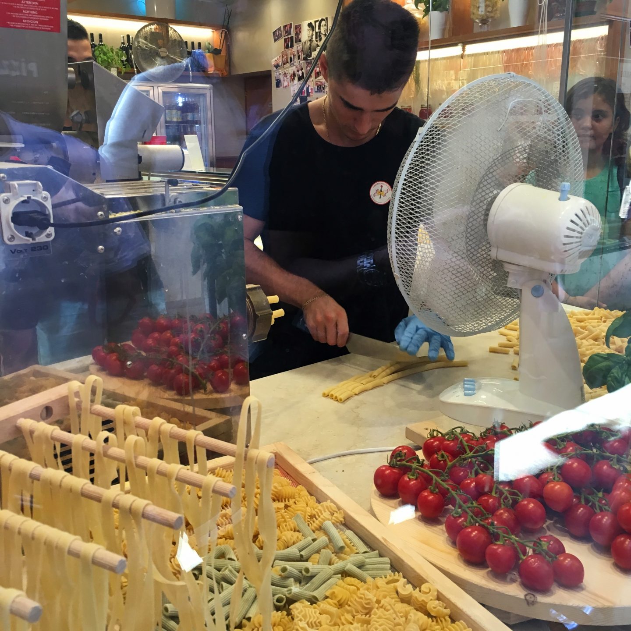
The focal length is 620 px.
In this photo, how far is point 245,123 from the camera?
1.16 m

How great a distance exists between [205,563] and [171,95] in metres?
0.76

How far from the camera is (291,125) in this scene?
1290mm

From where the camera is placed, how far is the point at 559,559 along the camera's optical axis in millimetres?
697

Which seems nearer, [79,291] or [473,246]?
[79,291]

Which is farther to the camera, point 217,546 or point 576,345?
point 576,345

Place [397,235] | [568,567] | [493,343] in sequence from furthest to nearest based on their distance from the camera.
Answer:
[493,343] → [397,235] → [568,567]

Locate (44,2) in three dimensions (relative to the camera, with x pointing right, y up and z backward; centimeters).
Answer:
(-36, 42, -83)

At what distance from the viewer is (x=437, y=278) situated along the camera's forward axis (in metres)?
1.03

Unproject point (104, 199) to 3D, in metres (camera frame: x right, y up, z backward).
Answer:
(-0.27, 0.15, -0.81)

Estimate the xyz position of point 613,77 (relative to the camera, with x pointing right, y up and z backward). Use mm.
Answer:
(751, 599, -1570)

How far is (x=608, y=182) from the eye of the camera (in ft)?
4.67

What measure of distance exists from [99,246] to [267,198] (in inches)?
20.8

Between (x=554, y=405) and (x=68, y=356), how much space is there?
75cm

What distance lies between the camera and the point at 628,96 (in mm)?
1569

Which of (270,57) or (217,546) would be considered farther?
(270,57)

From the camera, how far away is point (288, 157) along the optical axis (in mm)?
1321

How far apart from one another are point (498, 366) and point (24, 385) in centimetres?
94

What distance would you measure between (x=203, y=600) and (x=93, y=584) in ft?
0.43

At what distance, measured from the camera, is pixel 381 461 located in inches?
39.6

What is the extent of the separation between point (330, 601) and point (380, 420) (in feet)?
1.53

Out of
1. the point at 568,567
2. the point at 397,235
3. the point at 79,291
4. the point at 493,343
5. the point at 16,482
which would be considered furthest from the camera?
the point at 493,343

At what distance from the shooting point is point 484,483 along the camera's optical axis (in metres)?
0.83
